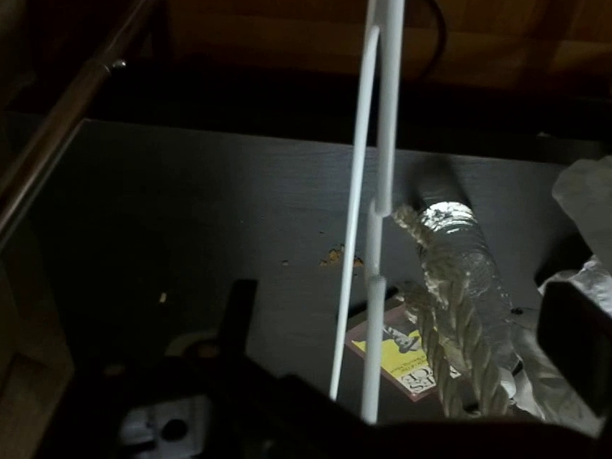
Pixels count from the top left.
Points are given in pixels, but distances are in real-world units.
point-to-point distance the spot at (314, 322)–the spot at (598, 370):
0.485 m
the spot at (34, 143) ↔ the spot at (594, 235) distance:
0.386 m
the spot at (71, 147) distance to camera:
0.465 m
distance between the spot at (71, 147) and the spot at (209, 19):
0.447 m
